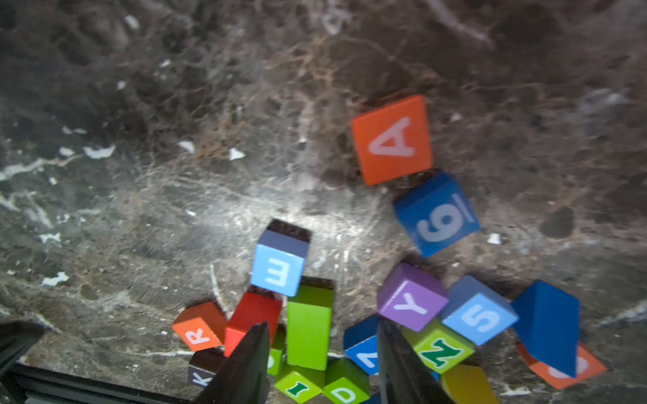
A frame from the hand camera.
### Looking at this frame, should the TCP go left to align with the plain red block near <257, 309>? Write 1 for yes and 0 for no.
1

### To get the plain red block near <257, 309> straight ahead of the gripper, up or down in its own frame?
The gripper should go down.

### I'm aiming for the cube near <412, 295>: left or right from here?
Confirmed: right.

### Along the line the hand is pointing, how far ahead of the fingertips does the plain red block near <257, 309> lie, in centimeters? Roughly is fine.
About 5 centimeters.

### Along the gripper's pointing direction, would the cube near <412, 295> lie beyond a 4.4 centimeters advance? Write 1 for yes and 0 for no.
0

